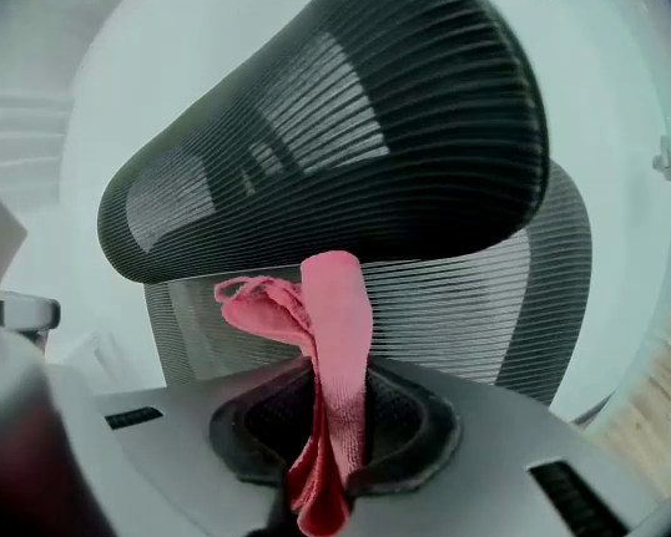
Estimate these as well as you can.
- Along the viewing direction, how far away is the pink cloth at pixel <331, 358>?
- 81 mm
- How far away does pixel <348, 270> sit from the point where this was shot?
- 91 mm
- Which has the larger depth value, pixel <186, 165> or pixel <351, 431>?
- pixel <186, 165>
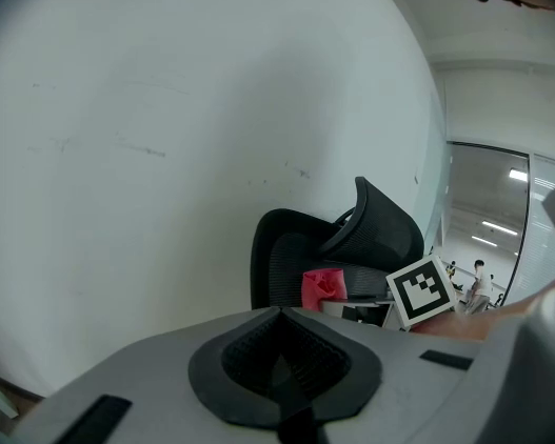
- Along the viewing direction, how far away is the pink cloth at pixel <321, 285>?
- 241 mm
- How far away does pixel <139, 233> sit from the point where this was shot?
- 197 mm
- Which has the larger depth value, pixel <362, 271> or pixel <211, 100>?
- pixel <362, 271>
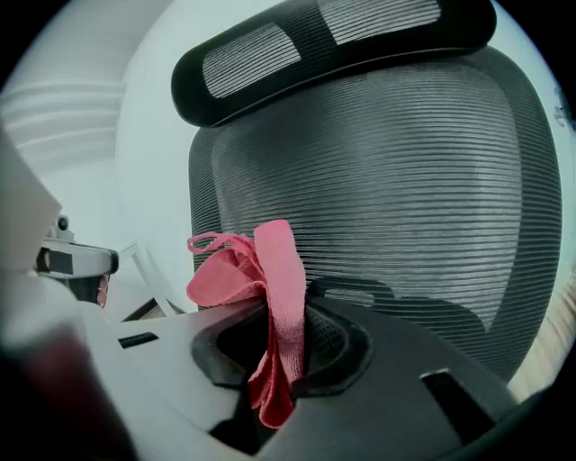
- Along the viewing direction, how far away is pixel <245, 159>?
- 149 mm
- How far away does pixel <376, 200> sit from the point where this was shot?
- 86 mm
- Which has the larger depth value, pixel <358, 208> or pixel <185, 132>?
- pixel <185, 132>
